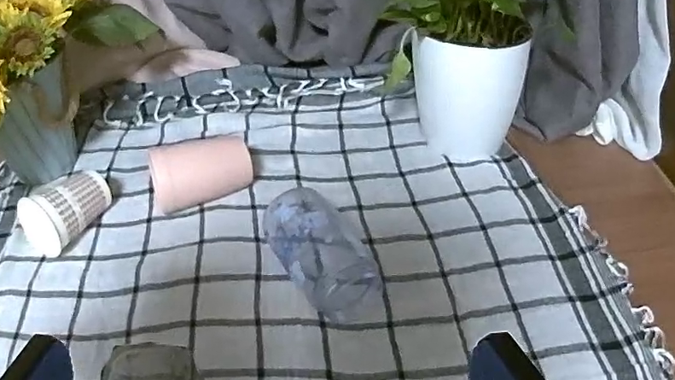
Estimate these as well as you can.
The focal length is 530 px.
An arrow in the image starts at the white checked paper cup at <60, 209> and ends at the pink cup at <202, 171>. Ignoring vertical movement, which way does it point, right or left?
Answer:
Right.
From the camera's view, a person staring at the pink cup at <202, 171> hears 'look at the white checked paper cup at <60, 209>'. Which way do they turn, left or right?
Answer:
Left.
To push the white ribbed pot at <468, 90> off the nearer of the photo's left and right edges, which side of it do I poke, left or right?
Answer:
Left.
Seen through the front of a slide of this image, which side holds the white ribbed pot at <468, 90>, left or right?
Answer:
Right.
